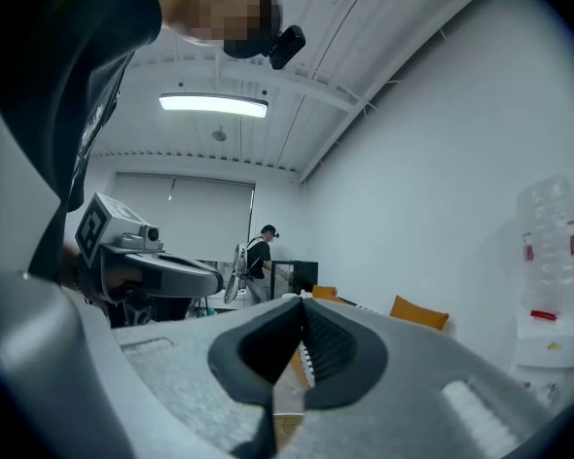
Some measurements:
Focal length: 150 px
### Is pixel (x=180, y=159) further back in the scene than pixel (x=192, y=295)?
Yes.

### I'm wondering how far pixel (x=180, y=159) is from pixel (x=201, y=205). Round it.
116 cm.

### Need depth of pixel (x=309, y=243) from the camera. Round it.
280 cm.

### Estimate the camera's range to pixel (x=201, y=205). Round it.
298 cm.

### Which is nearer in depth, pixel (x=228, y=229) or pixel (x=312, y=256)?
Pixel (x=312, y=256).

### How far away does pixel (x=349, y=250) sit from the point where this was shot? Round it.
164 cm.

